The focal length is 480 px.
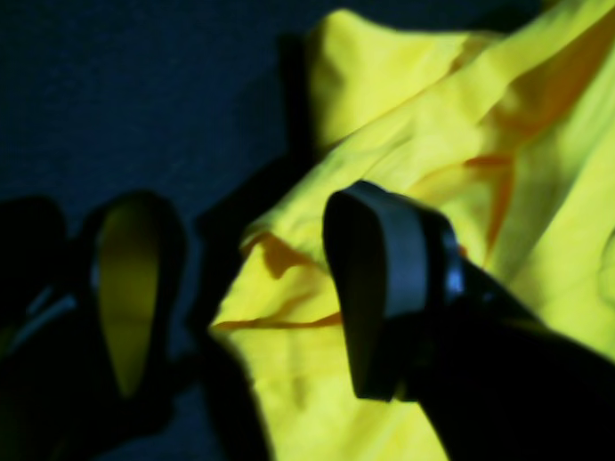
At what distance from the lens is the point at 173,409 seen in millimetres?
178

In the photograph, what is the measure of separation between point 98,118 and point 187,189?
4.3 cm

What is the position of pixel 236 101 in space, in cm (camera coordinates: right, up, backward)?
(-3.2, 5.6, -21.5)

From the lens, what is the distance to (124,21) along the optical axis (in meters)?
0.198

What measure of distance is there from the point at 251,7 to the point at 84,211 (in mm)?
123

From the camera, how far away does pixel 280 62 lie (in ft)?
0.752

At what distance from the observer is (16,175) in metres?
0.167

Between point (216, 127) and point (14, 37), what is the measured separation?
0.083 metres

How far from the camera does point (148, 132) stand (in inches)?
7.63

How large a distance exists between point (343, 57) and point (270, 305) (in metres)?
0.097

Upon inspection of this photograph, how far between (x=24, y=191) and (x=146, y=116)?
56 mm

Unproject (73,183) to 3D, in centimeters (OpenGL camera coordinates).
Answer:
(-8.8, 1.8, -17.6)

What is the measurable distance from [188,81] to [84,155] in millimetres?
55

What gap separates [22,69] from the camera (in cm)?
17.5

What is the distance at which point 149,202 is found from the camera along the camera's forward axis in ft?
0.617

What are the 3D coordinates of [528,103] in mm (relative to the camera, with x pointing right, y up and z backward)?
(91, 53, -215)

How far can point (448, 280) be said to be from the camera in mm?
78

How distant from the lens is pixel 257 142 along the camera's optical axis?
0.707 feet
